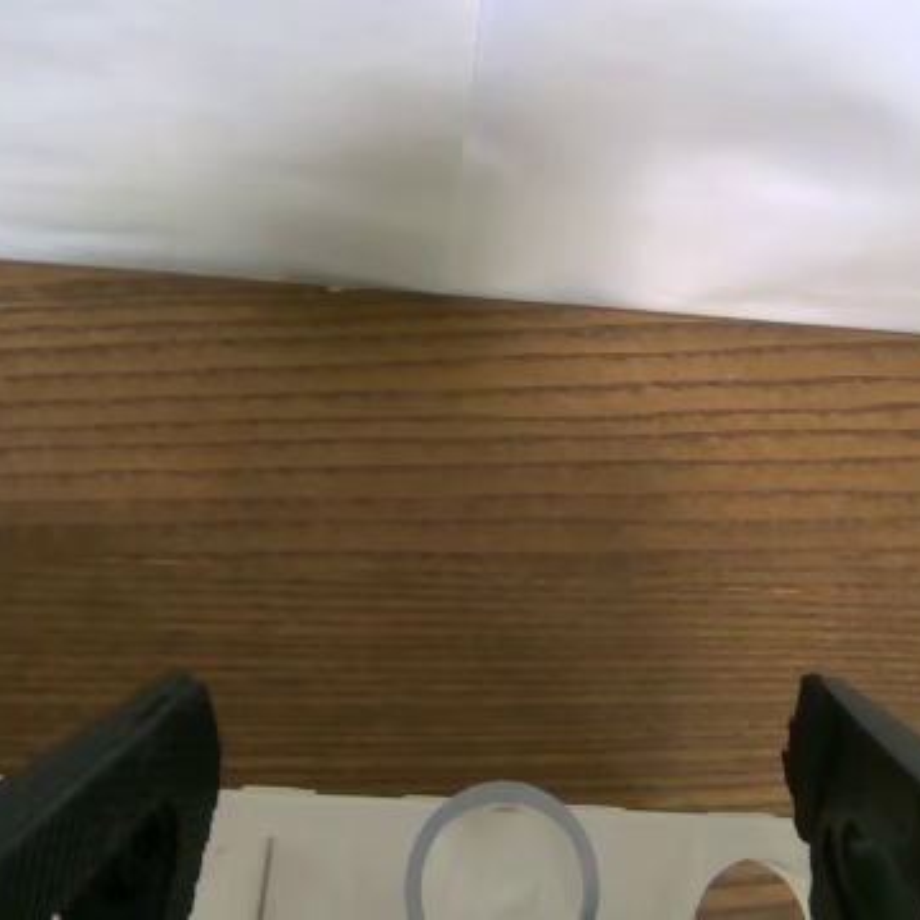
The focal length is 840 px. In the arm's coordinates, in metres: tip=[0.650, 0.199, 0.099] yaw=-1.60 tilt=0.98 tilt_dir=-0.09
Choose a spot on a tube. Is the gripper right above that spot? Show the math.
Tube: pixel (502, 798)
Going straight down, the gripper lands at: (453, 810)
Gap right in the picture ≈ 0.012 m
Gap up in the picture ≈ 0.003 m
Picture right, in the arm's axes = (cos(yaw), sin(yaw)) = (cos(-1.60), sin(-1.60)) = (-0.029, -1.000)
Picture up, in the arm's axes = (-sin(yaw), cos(yaw)) = (1.000, -0.029)
Move = gap right × picture right + gap up × picture up = 0.012 × (-0.029, -1.000) + 0.003 × (1.000, -0.029) = (0.003, -0.012) m
New position = tip + move = (0.650, 0.199) + (0.003, -0.012) = (0.653, 0.187) m
Distance to move = √(0.003² + (-0.012)²) = 0.012 m
Lined up (within 0.02 m)? 0.012 < 0.02, so yes
